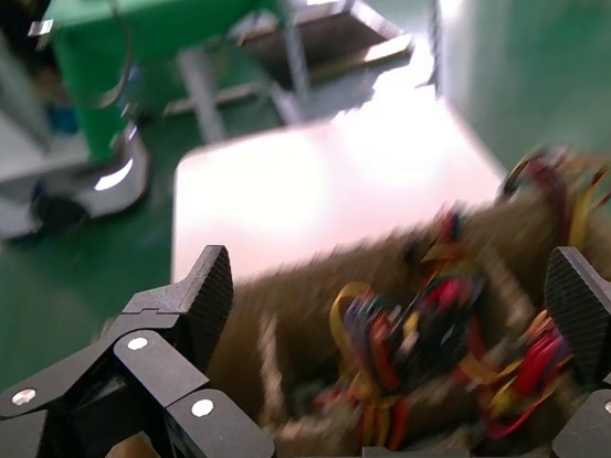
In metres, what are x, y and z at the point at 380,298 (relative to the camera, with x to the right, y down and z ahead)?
(0.060, 0.055, 0.378)

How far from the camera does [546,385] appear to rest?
262mm

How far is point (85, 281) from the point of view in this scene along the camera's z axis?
5.589ft

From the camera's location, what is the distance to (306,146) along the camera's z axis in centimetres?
98.8

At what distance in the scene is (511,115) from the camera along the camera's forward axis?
191.0 cm

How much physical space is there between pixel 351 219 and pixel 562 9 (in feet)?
8.17

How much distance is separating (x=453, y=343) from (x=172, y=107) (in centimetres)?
232.6

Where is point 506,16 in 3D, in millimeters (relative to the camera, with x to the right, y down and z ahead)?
(1119, -1189, 2571)

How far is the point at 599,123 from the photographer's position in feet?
5.81

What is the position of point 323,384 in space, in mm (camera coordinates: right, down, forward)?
(16, 133, 412)

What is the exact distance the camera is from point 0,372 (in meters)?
1.50

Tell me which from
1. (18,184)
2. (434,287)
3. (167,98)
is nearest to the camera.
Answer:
(434,287)

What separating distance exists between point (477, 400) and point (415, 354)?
5.4 cm

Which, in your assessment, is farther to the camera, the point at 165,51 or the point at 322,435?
the point at 165,51

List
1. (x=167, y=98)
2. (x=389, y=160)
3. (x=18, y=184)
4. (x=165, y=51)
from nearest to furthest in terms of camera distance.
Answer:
(x=389, y=160)
(x=165, y=51)
(x=18, y=184)
(x=167, y=98)

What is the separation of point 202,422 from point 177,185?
36.26 inches

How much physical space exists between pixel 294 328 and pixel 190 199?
1.954 feet

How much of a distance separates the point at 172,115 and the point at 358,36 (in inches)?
44.88

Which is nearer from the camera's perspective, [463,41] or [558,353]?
[558,353]

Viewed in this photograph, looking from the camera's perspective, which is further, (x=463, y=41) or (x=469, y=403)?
(x=463, y=41)

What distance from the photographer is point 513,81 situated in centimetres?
208.7

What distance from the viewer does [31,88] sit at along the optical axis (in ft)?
5.81

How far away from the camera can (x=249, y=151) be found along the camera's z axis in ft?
3.31
